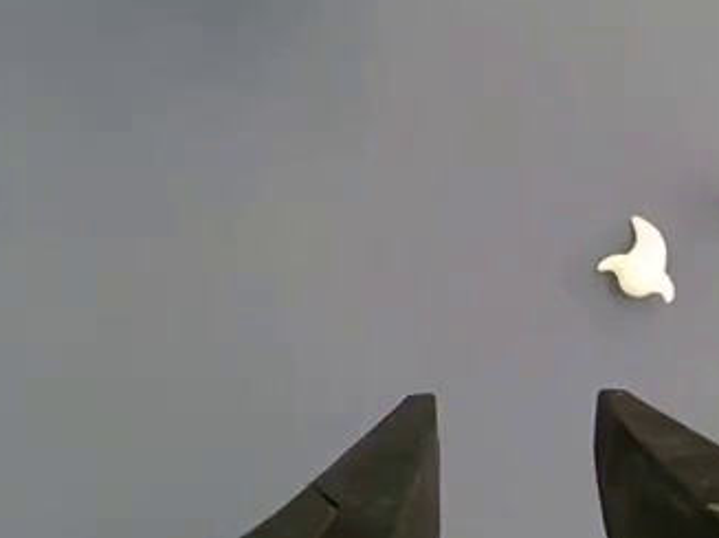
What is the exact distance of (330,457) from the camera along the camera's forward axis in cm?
21.4

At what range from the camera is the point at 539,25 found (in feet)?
0.883

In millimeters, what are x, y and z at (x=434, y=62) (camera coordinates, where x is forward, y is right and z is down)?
(258, 27, -73)

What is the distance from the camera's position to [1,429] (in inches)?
8.12

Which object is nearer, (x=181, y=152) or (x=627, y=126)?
(x=181, y=152)

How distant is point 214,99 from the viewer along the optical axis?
243 millimetres

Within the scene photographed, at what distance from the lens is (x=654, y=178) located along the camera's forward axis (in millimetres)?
257

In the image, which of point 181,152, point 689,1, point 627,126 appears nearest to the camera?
point 181,152

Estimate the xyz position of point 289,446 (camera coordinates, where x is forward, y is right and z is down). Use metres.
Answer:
(0.214, -0.020, 0.053)

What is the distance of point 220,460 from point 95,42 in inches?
5.42

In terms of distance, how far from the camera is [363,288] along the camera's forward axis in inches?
9.08

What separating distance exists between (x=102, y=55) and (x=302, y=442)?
0.138 meters

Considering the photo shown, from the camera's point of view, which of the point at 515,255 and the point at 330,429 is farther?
the point at 515,255

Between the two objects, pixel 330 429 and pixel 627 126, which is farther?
pixel 627 126

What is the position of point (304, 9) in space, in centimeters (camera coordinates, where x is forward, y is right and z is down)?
(25.7, -1.8, -8.9)

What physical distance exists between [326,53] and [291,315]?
0.093m

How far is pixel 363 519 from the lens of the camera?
6.6 centimetres

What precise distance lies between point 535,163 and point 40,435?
0.584ft

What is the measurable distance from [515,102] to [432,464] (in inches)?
7.80

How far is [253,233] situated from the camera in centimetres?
23.1

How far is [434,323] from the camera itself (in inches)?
9.08

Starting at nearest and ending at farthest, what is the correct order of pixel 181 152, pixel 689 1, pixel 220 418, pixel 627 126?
pixel 220 418 → pixel 181 152 → pixel 627 126 → pixel 689 1

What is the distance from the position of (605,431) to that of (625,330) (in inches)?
6.11
